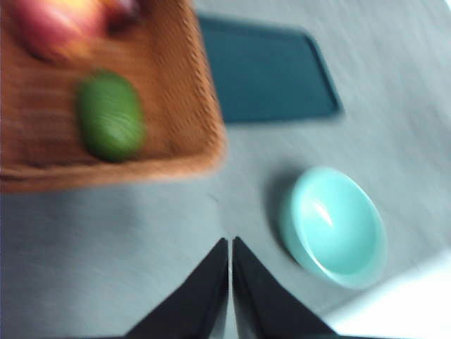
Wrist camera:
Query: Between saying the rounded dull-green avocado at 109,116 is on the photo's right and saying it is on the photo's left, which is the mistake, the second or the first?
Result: the first
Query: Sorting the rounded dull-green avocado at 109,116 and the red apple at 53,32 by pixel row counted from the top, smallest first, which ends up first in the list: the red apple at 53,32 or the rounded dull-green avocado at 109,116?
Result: the red apple
